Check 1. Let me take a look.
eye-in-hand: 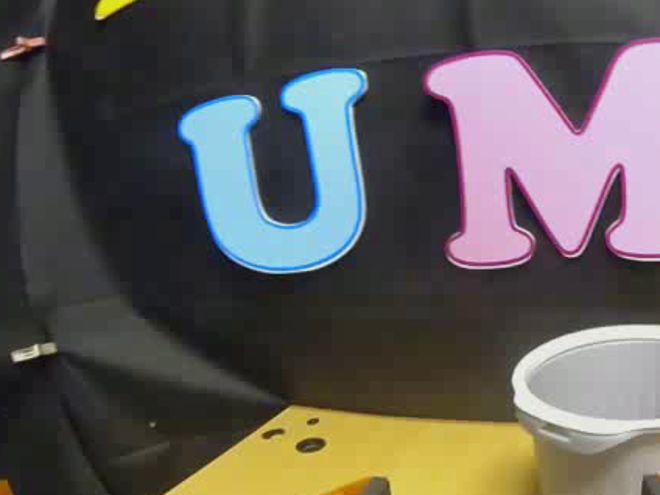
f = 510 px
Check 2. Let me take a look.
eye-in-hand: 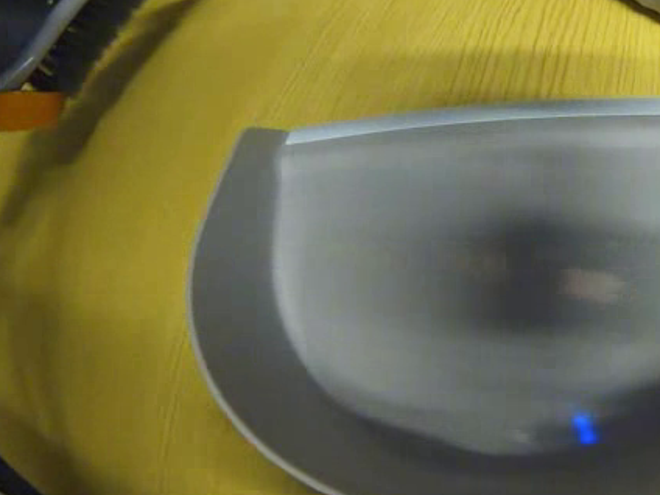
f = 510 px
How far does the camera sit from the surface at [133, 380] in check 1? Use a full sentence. The image puts the surface at [133, 380] in check 1 at a depth of 38.4 inches.
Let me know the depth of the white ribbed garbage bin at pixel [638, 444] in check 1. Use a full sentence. Along the camera's viewing axis, the white ribbed garbage bin at pixel [638, 444] in check 1 is 10.6 inches out.
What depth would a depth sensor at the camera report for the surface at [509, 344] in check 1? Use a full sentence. The surface at [509, 344] in check 1 sits 25.9 inches from the camera.
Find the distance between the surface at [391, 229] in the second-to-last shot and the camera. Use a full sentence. The surface at [391, 229] in the second-to-last shot lies at roughly 27.5 inches from the camera.
